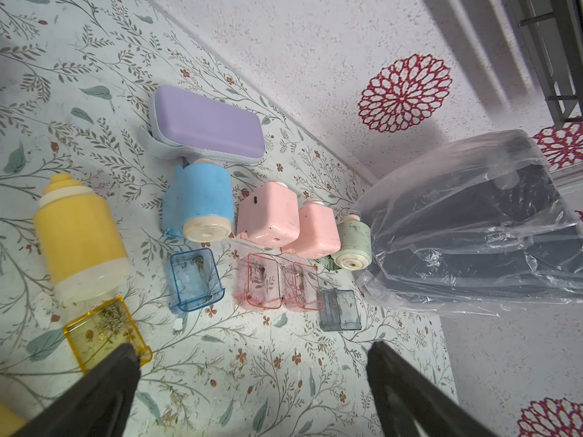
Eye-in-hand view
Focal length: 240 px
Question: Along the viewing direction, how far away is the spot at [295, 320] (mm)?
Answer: 351 millimetres.

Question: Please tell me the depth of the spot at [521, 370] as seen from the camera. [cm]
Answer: 64.9 centimetres.

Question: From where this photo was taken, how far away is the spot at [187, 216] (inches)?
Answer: 8.6 inches.

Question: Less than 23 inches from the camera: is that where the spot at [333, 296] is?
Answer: Yes.

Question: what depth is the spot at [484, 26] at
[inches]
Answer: 17.1 inches.

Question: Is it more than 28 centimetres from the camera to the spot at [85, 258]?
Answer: No.

